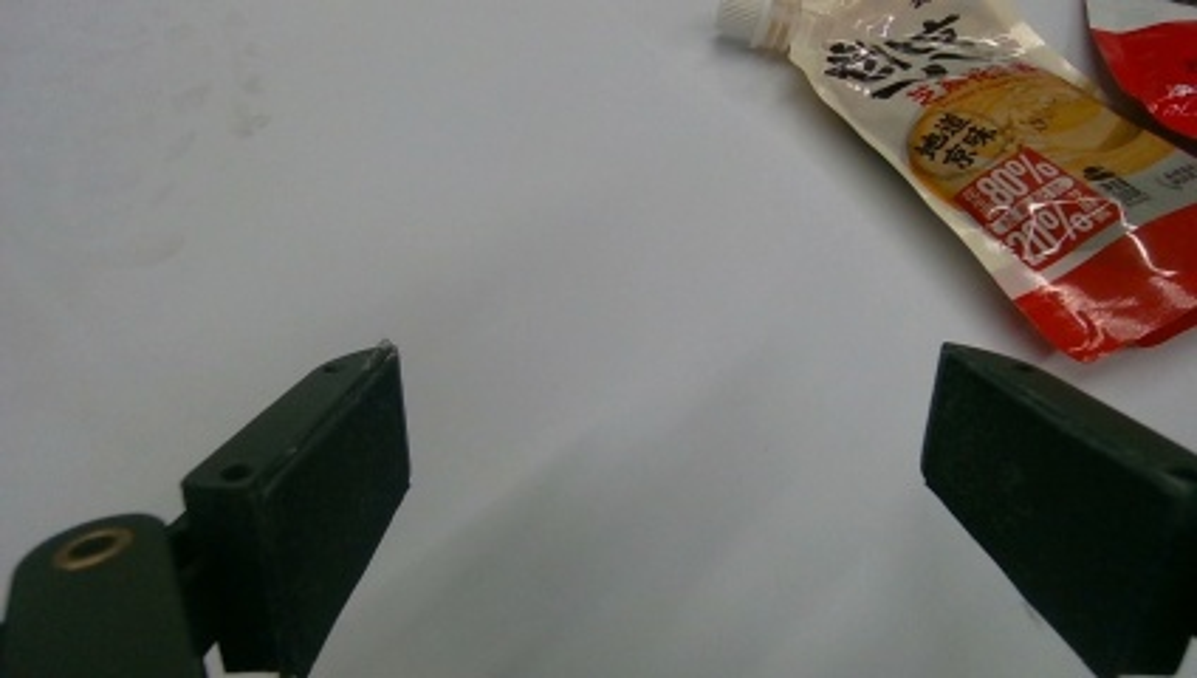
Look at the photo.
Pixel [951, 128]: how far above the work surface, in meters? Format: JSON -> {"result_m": 0.016}
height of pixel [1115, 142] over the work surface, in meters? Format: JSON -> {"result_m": 0.020}
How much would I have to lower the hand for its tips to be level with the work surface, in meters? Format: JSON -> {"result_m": 0.033}
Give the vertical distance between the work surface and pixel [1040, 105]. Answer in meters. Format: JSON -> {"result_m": 0.019}
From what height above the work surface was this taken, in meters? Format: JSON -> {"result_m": 0.133}
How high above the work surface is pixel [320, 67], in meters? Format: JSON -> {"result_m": 0.000}
